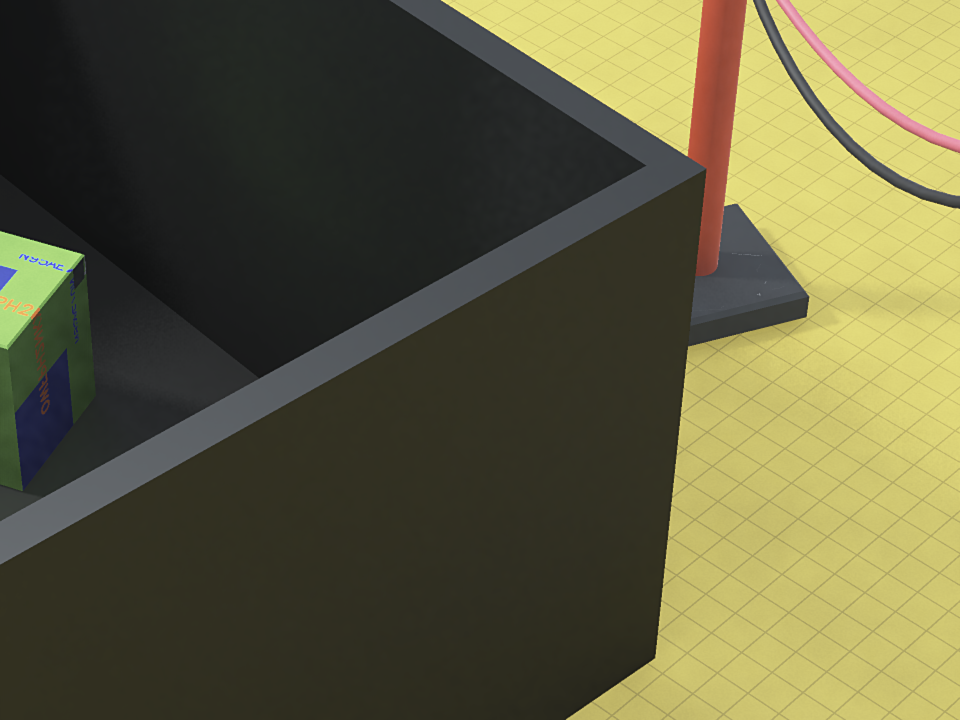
From the viewpoint of this photo, pixel (464,667) is 91 cm away.
The distance from the camera to pixel (219,188) is 106 cm.
Between pixel (310,610) and pixel (76,433), the one that comes first in depth is pixel (310,610).
